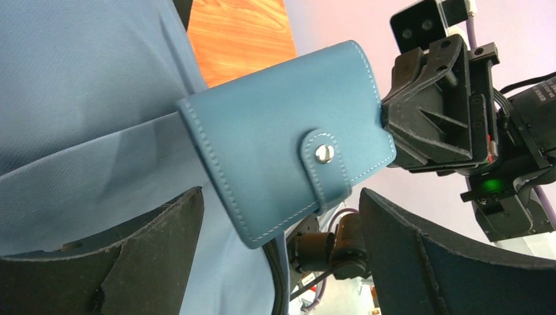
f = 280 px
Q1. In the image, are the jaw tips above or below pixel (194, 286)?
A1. The jaw tips appear above pixel (194, 286) in the image.

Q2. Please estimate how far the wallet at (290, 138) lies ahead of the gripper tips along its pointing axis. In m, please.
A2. 0.014 metres ahead.

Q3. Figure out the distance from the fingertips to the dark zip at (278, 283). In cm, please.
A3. Approximately 14.3 centimetres.

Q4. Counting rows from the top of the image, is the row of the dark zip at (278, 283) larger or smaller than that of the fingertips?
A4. The row number is larger for the dark zip at (278, 283).

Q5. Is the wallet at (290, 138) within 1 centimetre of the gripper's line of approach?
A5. no

